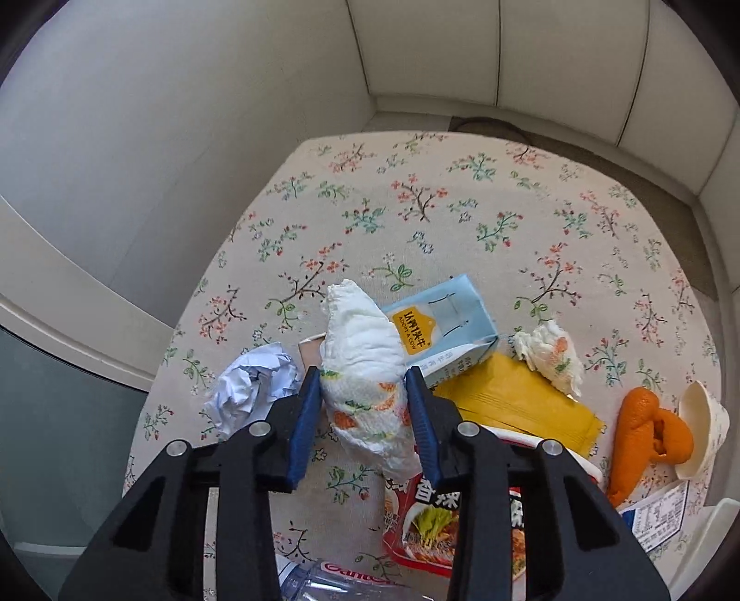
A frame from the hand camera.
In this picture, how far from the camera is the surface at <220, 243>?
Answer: Depth: 440 millimetres.
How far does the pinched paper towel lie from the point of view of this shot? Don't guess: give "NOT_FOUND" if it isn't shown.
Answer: Around 114 millimetres.
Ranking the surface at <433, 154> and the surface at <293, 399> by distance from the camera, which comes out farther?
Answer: That would be the surface at <433, 154>.
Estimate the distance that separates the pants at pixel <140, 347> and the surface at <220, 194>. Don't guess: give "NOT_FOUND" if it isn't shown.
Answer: NOT_FOUND
